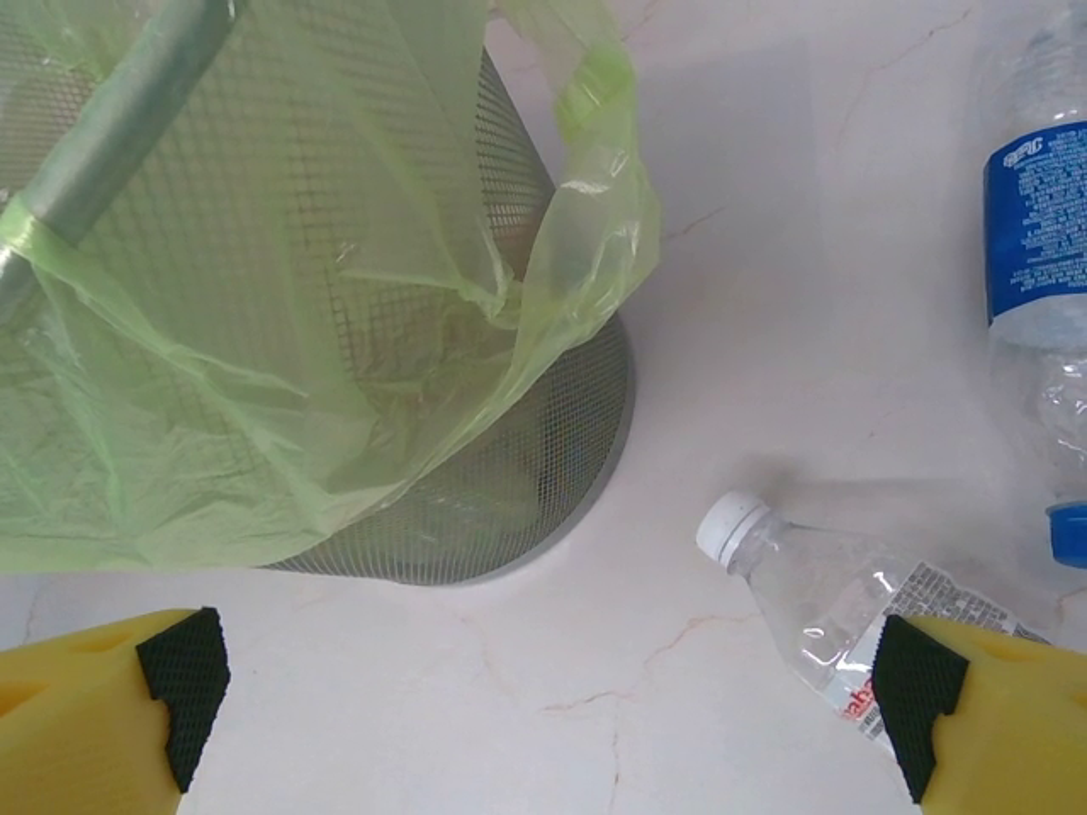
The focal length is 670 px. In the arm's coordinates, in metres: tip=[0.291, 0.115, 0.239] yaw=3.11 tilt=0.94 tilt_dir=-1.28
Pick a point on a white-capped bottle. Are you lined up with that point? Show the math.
White-capped bottle: pixel (824, 612)
Where the gripper would land if lowered straight down: (756, 680)
Gap right in the image ≈ 0.032 m
Gap up in the image ≈ 0.021 m
Image right, in the arm's axes = (cos(yaw), sin(yaw)) = (cos(3.11), sin(3.11)) = (-1.000, 0.032)
Image up, in the arm's axes = (-sin(yaw), cos(yaw)) = (-0.032, -1.000)
Move = gap right × image right + gap up × image up = 0.032 × (-1.000, 0.032) + 0.021 × (-0.032, -1.000) = (-0.033, -0.020) m
Target = tip + move = (0.291, 0.115) + (-0.033, -0.020) = (0.258, 0.095) m
Length of the move = √((-0.033)² + (-0.020)²) = 0.039 m
Lined up (within 0.02 m)? 0.039 ≥ 0.02, so no
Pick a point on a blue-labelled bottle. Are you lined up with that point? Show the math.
Blue-labelled bottle: pixel (1036, 238)
Where the gripper would land if lowered straight down: (756, 680)
Gap right in the image ≈ 0.130 m
Gap up in the image ≈ 0.157 m
Image right, in the arm's axes = (cos(yaw), sin(yaw)) = (cos(3.11), sin(3.11)) = (-1.000, 0.032)
Image up, in the arm's axes = (-sin(yaw), cos(yaw)) = (-0.032, -1.000)
Move = gap right × image right + gap up × image up = 0.130 × (-1.000, 0.032) + 0.157 × (-0.032, -1.000) = (-0.135, -0.153) m
Target = tip + move = (0.291, 0.115) + (-0.135, -0.153) = (0.156, -0.038) m
Length of the move = √((-0.135)² + (-0.153)²) = 0.204 m
Lined up (within 0.02 m)? 0.204 ≥ 0.02, so no
